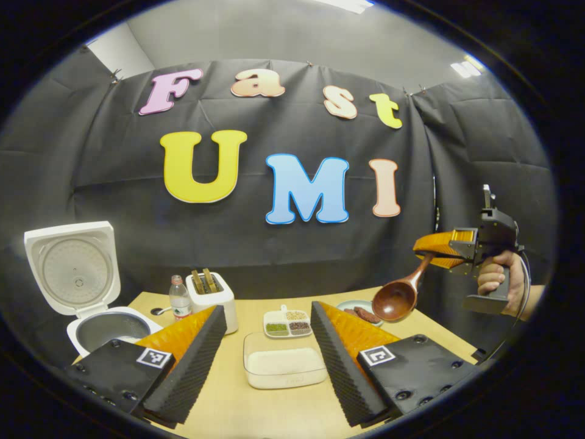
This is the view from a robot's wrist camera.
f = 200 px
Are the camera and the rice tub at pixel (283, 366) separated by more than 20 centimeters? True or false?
true
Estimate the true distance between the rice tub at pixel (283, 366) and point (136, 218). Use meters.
Close to 0.836 meters.
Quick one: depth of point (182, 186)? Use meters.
0.679 meters from the camera.
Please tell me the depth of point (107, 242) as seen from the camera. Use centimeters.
It's about 31.5 centimeters away.
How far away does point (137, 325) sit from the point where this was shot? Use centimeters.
Close to 32.3 centimeters.
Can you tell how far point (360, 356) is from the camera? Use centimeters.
Maybe 6.7 centimeters.
